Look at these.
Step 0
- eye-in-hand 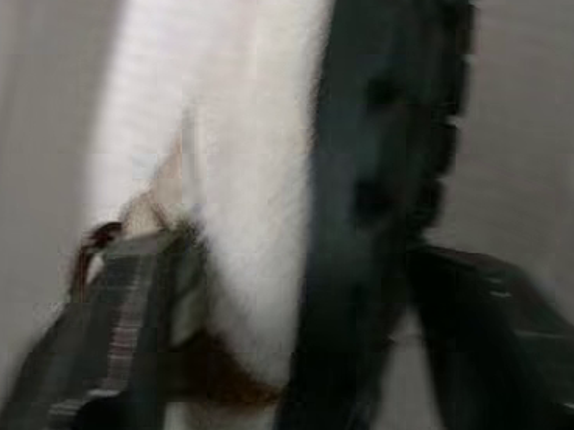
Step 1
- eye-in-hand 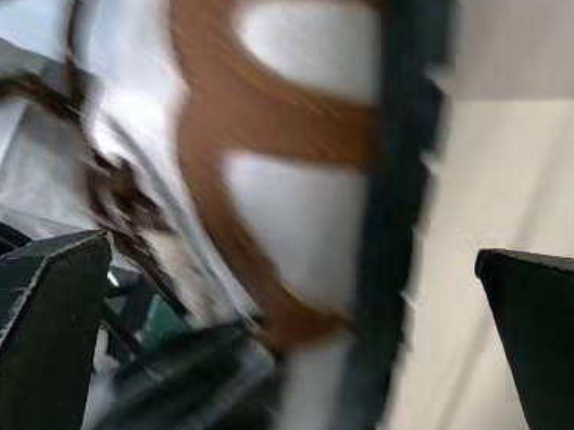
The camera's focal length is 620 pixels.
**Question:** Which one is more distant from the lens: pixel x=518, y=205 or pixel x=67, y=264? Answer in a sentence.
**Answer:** Of pixel x=518, y=205 and pixel x=67, y=264, the one farther from the camera is pixel x=518, y=205.

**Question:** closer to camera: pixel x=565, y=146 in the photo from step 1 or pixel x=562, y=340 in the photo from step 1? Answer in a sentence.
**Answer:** In the depth comparison of pixel x=565, y=146 in the photo from step 1 and pixel x=562, y=340 in the photo from step 1, the closer one is pixel x=562, y=340 in the photo from step 1.

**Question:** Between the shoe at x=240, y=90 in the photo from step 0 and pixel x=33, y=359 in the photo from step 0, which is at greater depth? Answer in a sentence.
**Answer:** Comparing the shoe at x=240, y=90 in the photo from step 0 with pixel x=33, y=359 in the photo from step 0, the object at greater depth is the shoe at x=240, y=90 in the photo from step 0.

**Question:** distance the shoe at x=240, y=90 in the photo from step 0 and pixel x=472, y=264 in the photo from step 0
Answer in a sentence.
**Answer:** The segment joining the shoe at x=240, y=90 in the photo from step 0 and pixel x=472, y=264 in the photo from step 0 has a length of 4.1 centimeters.

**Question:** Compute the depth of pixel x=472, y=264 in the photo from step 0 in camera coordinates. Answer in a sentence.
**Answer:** From the lens, pixel x=472, y=264 in the photo from step 0 is about 8.9 centimeters away.

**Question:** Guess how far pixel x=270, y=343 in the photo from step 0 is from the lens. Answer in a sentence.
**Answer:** Seen from the camera, pixel x=270, y=343 in the photo from step 0 lies at a depth of 8.6 centimeters.

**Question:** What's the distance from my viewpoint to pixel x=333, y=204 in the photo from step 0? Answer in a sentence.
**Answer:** The depth at pixel x=333, y=204 in the photo from step 0 is 8.0 centimeters.

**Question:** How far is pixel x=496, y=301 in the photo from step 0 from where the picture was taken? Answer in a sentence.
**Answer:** Pixel x=496, y=301 in the photo from step 0 appears at a camera distance of 8.0 centimeters.

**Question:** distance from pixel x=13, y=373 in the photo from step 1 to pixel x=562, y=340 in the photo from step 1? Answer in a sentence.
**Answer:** A straight line from pixel x=13, y=373 in the photo from step 1 to pixel x=562, y=340 in the photo from step 1 would be 6.7 centimeters long.

